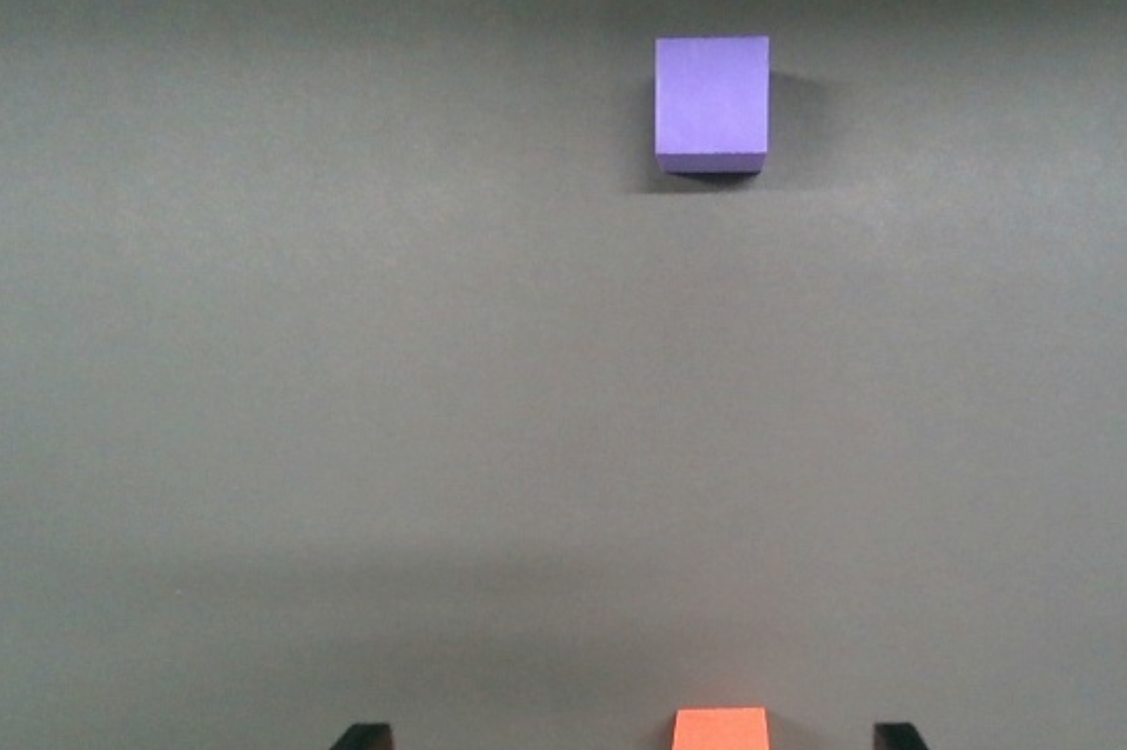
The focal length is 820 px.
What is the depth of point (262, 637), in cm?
56.7
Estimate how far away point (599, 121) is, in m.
0.50
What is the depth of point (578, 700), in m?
0.56
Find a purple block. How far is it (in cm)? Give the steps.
Location: (710, 76)
Endpoints: (656, 104), (767, 104)
Span in the image = 767 - 656 = 111 px
Actual span: about 6.2 cm
Depth = focal length * actual span / span in the image = 820 * 6.2 / 111 = 45.8 cm
